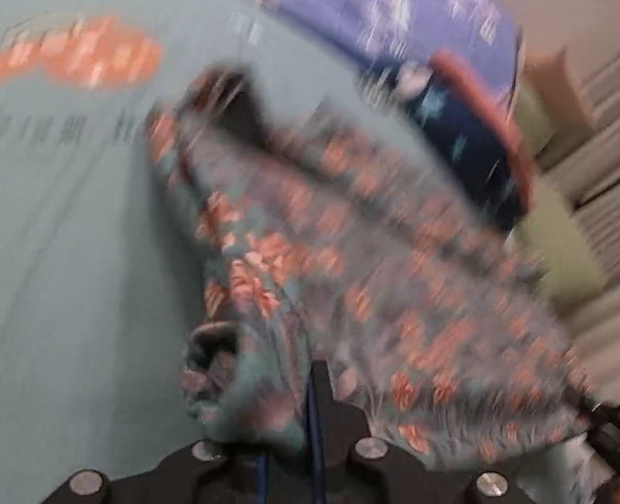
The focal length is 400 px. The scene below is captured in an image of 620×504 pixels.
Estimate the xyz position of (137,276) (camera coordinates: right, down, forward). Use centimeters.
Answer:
(-7.5, 1.0, 16.1)

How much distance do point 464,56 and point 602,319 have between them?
1060 millimetres

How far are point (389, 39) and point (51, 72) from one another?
89.3 centimetres

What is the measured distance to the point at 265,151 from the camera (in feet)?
0.79

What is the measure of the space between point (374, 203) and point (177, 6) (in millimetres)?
298

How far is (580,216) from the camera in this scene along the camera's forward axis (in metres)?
1.36

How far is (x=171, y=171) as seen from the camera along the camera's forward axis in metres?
0.18

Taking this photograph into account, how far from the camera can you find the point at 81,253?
153 mm

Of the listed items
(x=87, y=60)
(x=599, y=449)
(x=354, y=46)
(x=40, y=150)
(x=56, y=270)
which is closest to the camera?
(x=56, y=270)

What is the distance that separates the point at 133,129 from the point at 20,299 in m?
0.12

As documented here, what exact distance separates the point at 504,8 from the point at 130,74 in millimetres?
1586

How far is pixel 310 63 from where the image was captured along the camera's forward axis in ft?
1.46

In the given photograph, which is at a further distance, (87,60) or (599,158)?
(599,158)

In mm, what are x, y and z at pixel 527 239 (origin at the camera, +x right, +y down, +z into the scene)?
(762, -53, 1238)

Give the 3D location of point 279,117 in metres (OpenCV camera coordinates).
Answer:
(-0.024, -0.109, 0.307)

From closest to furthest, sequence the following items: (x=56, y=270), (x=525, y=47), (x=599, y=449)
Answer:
(x=56, y=270) → (x=599, y=449) → (x=525, y=47)

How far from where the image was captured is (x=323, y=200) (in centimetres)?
25.5

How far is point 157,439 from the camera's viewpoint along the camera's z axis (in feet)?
0.42

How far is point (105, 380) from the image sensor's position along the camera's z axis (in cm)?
13.0

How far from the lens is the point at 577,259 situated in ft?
3.77

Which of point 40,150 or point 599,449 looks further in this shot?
point 599,449

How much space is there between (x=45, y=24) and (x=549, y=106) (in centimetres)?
173.8

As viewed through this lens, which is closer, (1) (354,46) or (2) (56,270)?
(2) (56,270)
